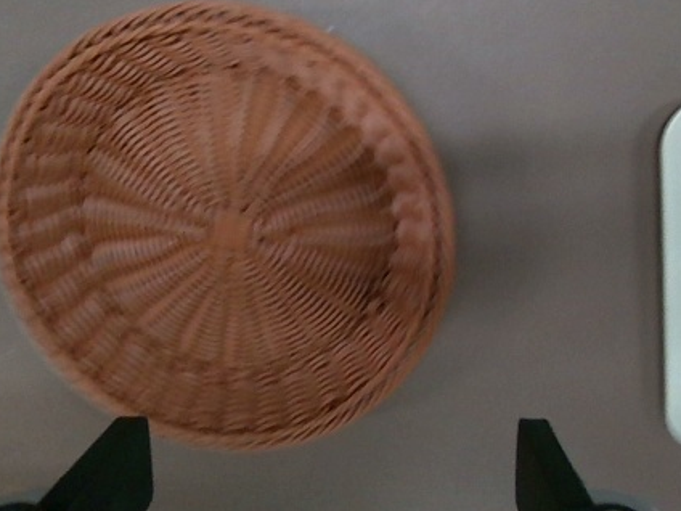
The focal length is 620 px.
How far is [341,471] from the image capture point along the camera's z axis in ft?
1.65

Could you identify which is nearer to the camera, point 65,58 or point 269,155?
point 65,58

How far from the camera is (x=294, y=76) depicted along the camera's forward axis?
393mm

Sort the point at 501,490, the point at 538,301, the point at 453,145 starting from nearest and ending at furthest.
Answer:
the point at 453,145, the point at 538,301, the point at 501,490

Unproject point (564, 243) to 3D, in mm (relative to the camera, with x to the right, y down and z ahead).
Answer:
(158, -9, 428)

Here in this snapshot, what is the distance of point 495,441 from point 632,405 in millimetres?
107

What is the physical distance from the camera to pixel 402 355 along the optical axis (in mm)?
403

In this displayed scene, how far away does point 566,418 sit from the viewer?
0.47m

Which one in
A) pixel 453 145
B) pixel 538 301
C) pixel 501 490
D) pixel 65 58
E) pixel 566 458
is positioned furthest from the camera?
pixel 501 490

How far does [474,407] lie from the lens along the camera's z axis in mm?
474

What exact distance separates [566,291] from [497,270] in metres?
0.05

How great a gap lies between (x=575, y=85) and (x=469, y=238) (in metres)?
0.12

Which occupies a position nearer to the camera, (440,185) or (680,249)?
(440,185)

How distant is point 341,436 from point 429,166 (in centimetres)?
23.7

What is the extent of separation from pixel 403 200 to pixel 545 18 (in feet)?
0.49

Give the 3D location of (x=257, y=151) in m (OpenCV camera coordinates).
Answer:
(-0.055, -0.070, 0.420)

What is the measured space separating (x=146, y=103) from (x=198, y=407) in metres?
0.21

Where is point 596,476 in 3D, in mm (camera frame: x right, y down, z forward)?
(202, 174, 483)

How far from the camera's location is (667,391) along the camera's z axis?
1.482 ft

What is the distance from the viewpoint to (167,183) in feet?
1.42

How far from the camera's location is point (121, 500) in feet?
0.46

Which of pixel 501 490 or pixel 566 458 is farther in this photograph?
pixel 501 490

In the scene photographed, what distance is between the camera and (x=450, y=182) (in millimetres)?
422
